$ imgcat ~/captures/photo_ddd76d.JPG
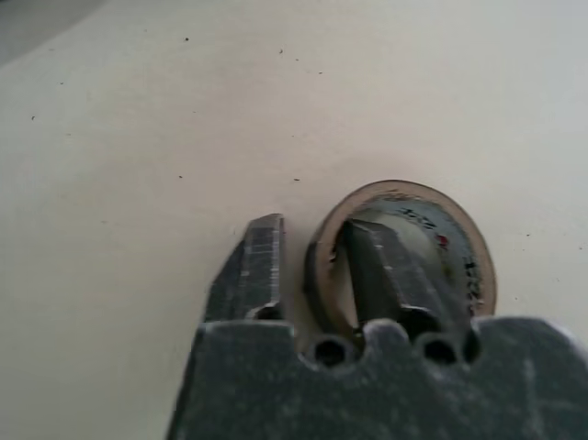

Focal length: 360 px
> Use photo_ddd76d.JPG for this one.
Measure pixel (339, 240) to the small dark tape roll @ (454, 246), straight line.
3.5 centimetres
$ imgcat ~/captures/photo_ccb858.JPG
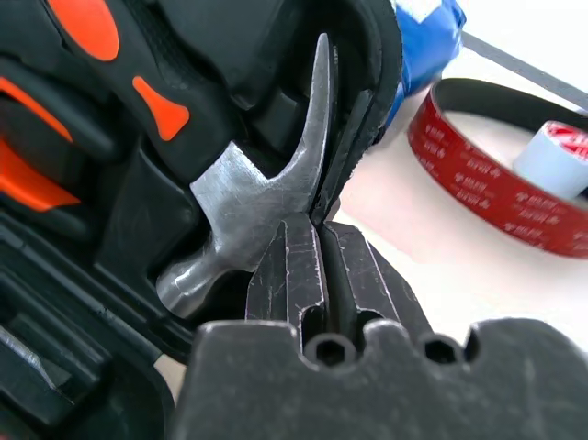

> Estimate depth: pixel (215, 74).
11.1 centimetres
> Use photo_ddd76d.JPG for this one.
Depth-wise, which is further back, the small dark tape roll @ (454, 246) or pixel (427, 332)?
the small dark tape roll @ (454, 246)
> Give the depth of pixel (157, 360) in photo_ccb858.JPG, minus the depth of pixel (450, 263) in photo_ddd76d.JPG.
2.5 centimetres
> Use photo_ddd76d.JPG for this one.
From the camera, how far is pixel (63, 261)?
9.8 centimetres
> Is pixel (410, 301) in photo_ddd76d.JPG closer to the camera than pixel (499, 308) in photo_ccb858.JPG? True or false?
true
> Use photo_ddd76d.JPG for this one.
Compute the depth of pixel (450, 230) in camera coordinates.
10.9 centimetres
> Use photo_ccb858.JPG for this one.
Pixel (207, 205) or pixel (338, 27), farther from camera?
pixel (207, 205)
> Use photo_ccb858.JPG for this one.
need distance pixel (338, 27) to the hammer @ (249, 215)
5.5 centimetres
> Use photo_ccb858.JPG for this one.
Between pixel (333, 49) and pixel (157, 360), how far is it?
12.3 centimetres
